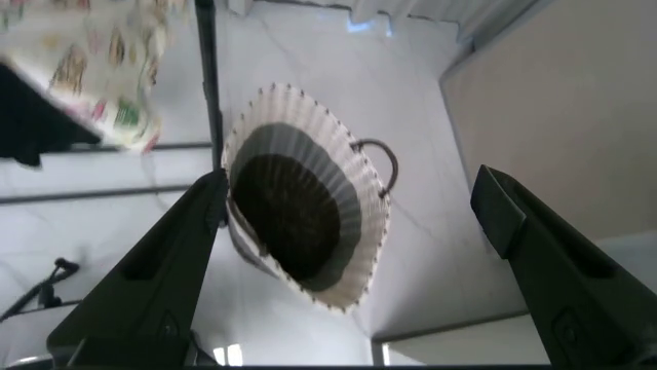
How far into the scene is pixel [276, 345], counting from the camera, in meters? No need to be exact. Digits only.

1.0

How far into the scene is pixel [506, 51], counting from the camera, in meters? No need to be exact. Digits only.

1.2

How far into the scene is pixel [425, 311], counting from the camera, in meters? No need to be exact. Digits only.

1.2

